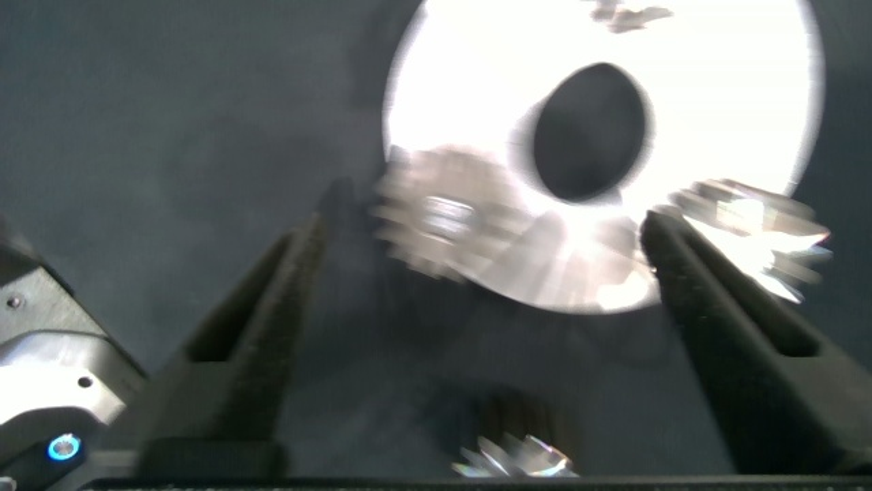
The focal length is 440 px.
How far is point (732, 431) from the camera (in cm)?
8.5
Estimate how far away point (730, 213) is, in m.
0.137
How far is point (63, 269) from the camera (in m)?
0.188
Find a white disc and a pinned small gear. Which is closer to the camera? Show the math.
White disc: at (722, 63), depth ≈ 13.9 cm
Pinned small gear: at (446, 210), depth ≈ 16.2 cm
Comparison: 13.9 < 16.2
Closer: white disc
